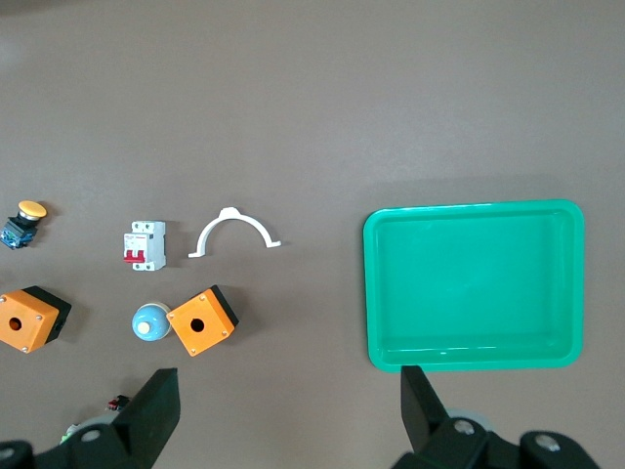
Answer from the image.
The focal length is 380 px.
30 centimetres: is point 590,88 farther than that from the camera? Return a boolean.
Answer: true
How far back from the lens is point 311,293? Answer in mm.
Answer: The depth is 628 millimetres.
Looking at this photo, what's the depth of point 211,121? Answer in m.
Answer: 0.608 metres from the camera.
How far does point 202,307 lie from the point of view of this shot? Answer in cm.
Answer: 57.4 centimetres from the camera.
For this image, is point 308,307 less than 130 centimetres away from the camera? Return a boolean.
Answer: true
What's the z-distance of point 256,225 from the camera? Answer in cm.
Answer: I'd say 60.6 centimetres.
